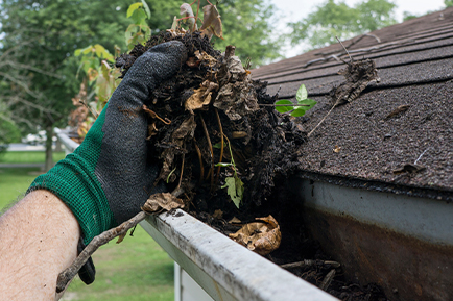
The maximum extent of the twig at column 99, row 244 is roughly 4.3 in.
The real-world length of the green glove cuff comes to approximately 3.8 in.
